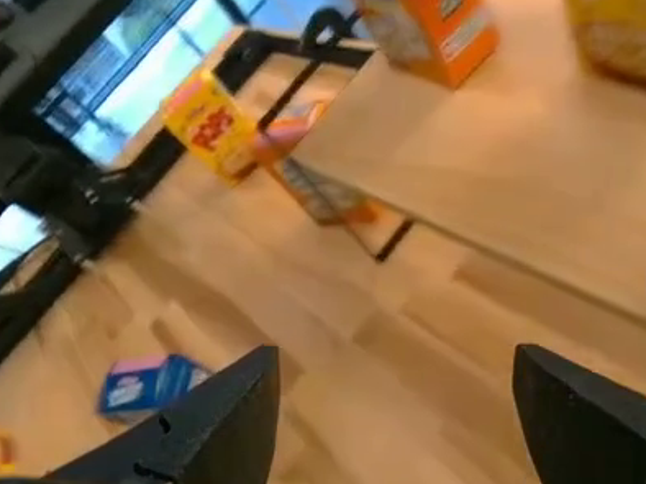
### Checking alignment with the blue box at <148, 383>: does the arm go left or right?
Left

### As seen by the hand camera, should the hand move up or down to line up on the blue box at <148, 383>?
Down

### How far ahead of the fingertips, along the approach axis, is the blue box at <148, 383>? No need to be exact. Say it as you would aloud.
Two hundred twenty-six millimetres

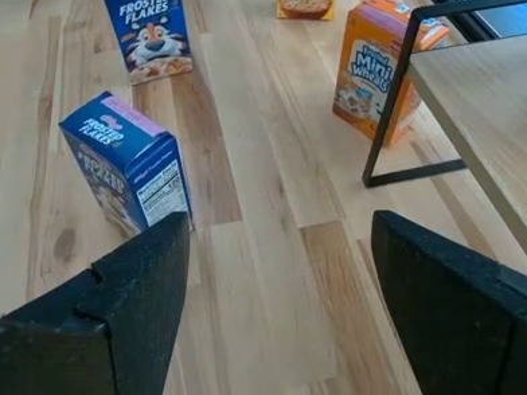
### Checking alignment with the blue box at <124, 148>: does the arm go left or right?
Left

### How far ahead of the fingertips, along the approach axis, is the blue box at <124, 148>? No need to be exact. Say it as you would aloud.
One hundred sixty-two millimetres

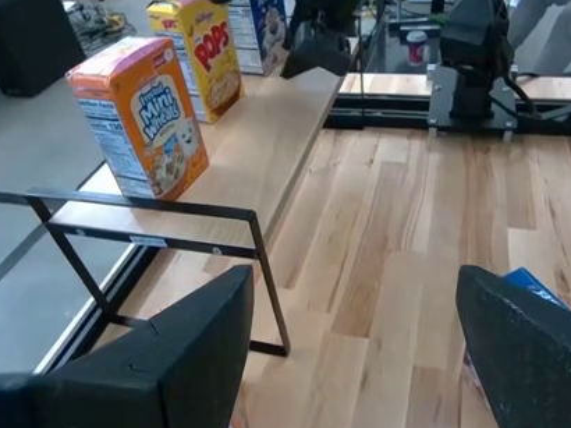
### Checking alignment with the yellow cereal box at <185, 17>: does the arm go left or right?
Left

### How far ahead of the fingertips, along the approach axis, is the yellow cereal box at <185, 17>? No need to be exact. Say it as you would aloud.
Three hundred fifty-six millimetres

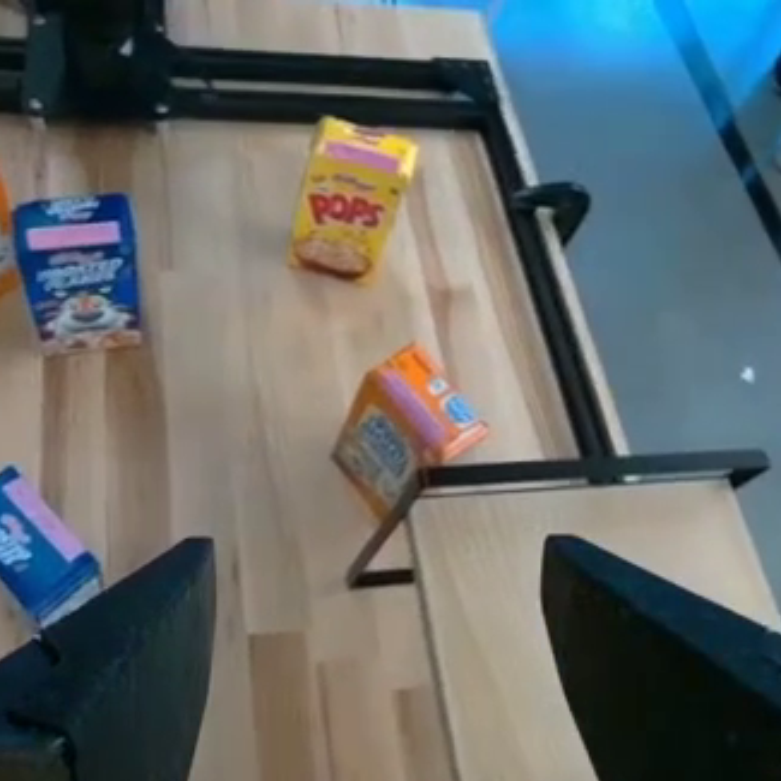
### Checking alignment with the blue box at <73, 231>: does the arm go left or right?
Left

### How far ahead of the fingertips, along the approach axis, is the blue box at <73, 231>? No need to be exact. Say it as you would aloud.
Three hundred ninety-eight millimetres

